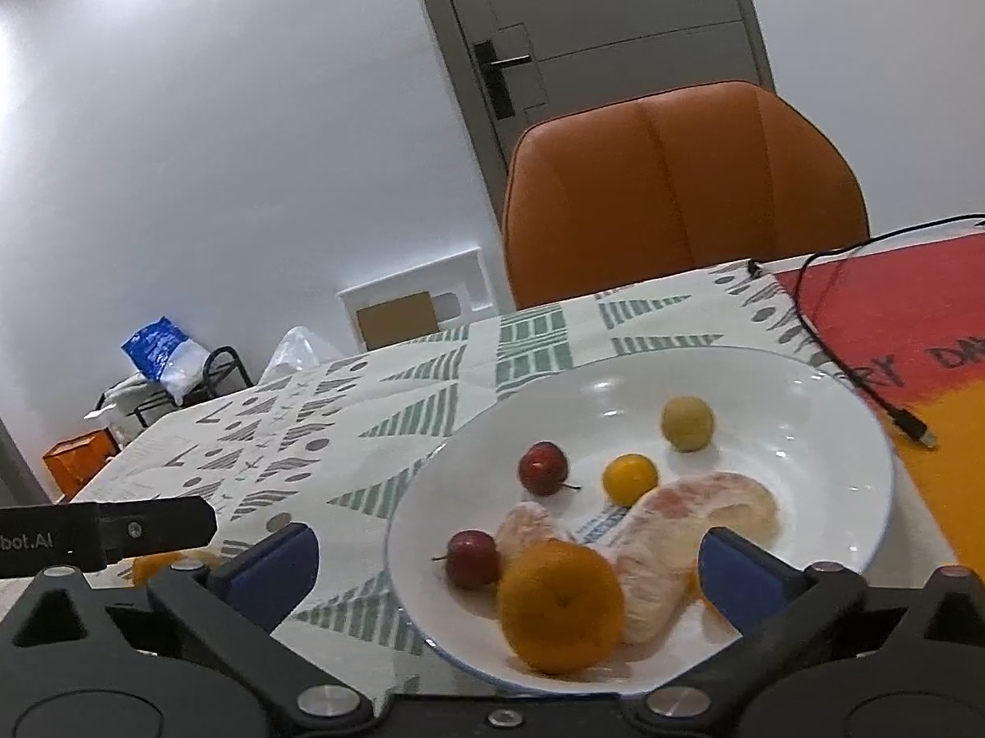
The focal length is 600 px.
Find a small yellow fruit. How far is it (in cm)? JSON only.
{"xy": [630, 477], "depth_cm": 25.8}
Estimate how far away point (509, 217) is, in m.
0.712
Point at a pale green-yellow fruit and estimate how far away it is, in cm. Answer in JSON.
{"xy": [685, 421], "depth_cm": 27.9}
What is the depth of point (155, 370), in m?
1.795
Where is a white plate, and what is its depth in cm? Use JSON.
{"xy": [840, 449], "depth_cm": 21.8}
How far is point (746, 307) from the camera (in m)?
0.408
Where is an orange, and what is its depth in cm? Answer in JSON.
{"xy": [559, 607], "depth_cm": 17.7}
